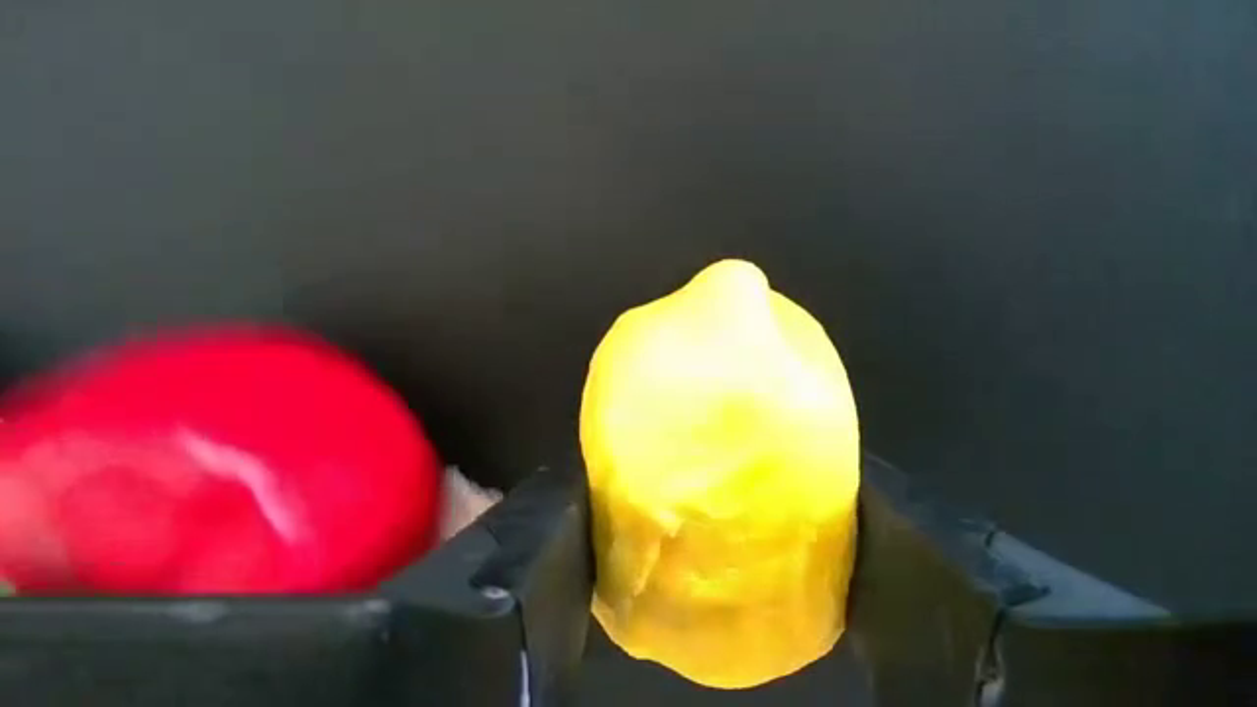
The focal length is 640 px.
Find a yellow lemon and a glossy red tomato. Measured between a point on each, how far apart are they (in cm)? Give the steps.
Yellow lemon: at (717, 405), depth ≈ 8.1 cm
Glossy red tomato: at (220, 468), depth ≈ 8.2 cm
Gap across the image ≈ 6.5 cm
Depth gap = 8.2 − 8.1 = 0.1 cm
Distance = √(gap across the image² + depth gap²) = √(6.5² + 0.1²) = 6.5 cm
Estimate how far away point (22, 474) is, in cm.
8.0
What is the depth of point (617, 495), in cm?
8.5
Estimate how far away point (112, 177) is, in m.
0.12
